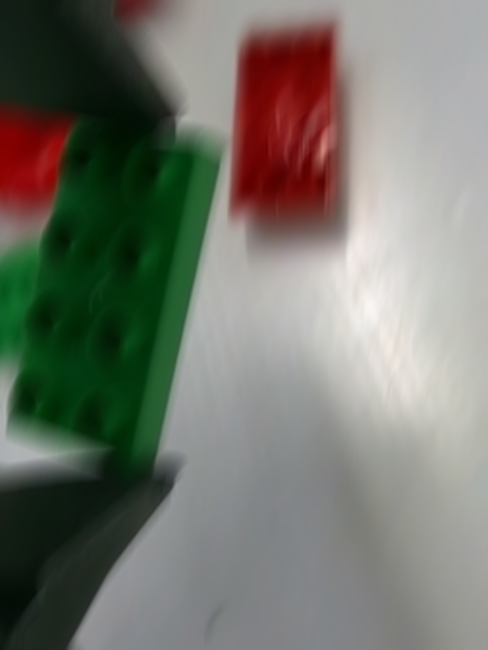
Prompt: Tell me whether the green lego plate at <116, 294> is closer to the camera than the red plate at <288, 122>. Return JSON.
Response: {"value": true}

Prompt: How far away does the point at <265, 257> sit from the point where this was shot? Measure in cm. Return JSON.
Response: {"value_cm": 24.4}

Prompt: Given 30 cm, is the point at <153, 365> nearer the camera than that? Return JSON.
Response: {"value": true}

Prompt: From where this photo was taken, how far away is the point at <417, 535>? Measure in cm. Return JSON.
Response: {"value_cm": 20.9}

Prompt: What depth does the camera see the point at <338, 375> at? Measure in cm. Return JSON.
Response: {"value_cm": 22.7}

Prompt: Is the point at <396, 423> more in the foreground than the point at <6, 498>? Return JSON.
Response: {"value": false}

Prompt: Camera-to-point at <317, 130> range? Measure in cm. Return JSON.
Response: {"value_cm": 23.0}

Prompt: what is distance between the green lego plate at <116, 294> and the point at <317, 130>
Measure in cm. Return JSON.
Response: {"value_cm": 11.2}

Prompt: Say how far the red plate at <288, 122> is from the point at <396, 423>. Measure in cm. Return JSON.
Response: {"value_cm": 9.7}

